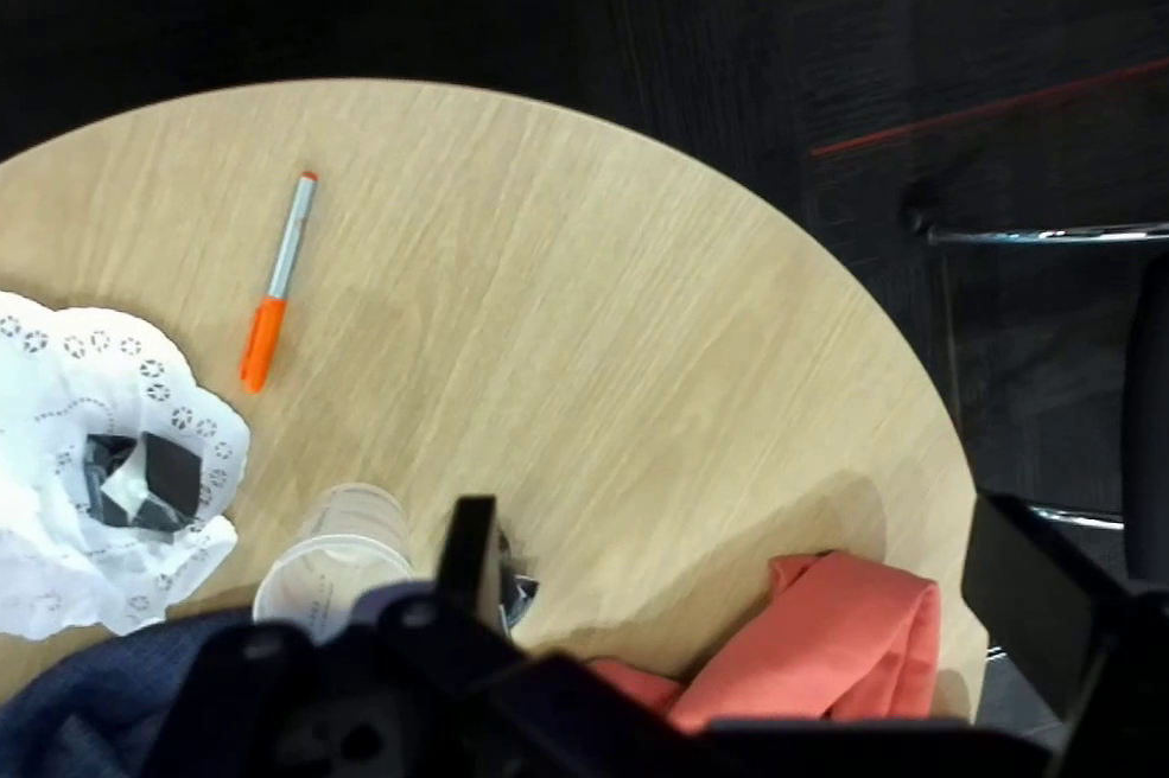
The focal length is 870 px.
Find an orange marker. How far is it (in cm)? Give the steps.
Pixel: (271, 310)
Opposite edges: (248, 390), (310, 172)
Apparent size = √((310 − 248)² + (390 − 172)²) = 227 px
True size ≈ 13.9 cm
Depth = focal length × true size ÷ apparent size = 870 × 13.9 ÷ 227 = 53.3 cm
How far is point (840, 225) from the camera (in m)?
1.438
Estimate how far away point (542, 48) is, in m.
1.264
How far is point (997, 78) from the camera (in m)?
1.400
